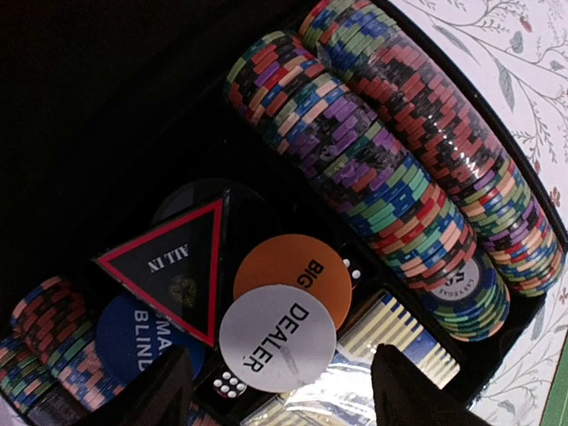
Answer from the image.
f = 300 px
If the robot grabbed the white dealer disc at (277, 333) when it meant to grab the blue disc at (133, 335), did it err to the left or right? Return JSON.
Answer:
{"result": "right"}
If this photo were rotated 90 degrees clockwise, would the blue disc at (133, 335) be below or above the white dealer disc at (277, 333)? Return JSON.
Answer:
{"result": "above"}
